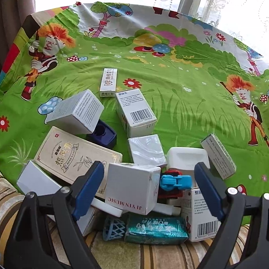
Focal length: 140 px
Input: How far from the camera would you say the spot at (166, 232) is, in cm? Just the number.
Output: 11.7
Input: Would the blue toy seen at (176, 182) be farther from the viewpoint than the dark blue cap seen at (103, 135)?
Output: no
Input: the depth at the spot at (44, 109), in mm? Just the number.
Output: 212
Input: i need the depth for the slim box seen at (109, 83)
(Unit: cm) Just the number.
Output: 24.4
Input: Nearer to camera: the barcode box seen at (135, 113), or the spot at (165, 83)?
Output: barcode box seen at (135, 113)
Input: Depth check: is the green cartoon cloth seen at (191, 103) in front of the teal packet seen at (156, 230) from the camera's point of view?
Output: no
